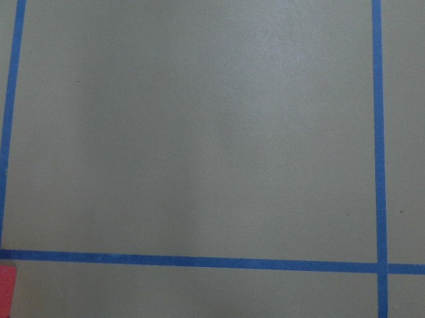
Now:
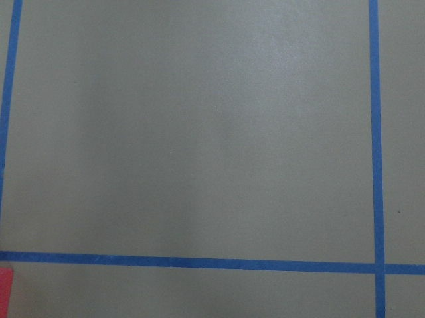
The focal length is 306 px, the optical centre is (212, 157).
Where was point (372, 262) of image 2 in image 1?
[375, 261]
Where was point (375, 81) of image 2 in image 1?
[378, 81]
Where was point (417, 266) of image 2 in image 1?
[419, 266]
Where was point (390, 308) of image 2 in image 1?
[393, 308]
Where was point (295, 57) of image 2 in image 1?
[298, 57]
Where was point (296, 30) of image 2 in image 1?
[299, 29]
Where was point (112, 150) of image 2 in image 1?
[115, 148]
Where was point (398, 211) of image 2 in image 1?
[401, 211]
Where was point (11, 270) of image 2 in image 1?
[14, 268]
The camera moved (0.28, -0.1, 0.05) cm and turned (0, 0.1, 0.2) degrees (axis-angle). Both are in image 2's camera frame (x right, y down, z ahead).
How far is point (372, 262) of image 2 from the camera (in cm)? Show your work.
Match in image 1: (375, 261)
Lens distortion: small
Without the rotation = (375, 261) rotated by (0, -0.1, -0.2) degrees = (375, 260)
Disparity in x = 375 - 372 = 3 px, too small to triangulate
Depth ≈ 31.0 cm
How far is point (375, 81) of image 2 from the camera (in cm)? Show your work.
Match in image 1: (378, 81)
Lens distortion: small
Without the rotation = (378, 81) rotated by (0, -0.1, -0.2) degrees = (377, 80)
Disparity in x = 377 - 375 = 2 px, too small to triangulate
Depth ≈ 33.0 cm
